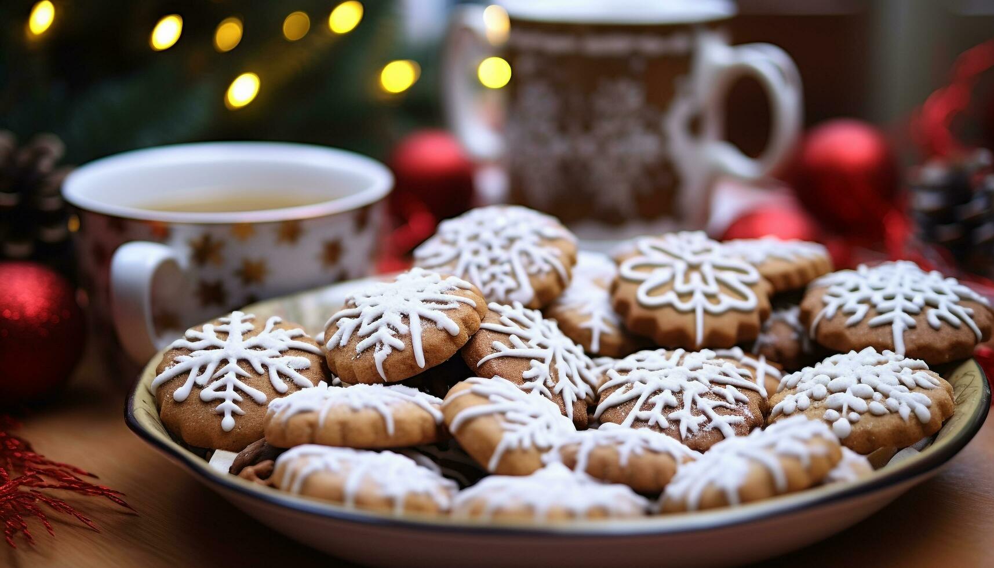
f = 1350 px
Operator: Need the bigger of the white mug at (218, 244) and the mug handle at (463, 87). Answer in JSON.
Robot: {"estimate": "white mug"}
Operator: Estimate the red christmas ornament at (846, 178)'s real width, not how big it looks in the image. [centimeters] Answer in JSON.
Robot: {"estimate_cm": 6.5}
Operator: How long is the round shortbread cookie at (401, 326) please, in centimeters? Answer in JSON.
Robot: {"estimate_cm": 5.1}
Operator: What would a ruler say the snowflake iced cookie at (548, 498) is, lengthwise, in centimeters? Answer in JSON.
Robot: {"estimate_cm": 5.0}
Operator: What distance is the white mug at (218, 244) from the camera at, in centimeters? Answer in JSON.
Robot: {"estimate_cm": 48.3}
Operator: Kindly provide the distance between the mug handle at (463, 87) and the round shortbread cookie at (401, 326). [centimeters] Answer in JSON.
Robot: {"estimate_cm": 27.4}
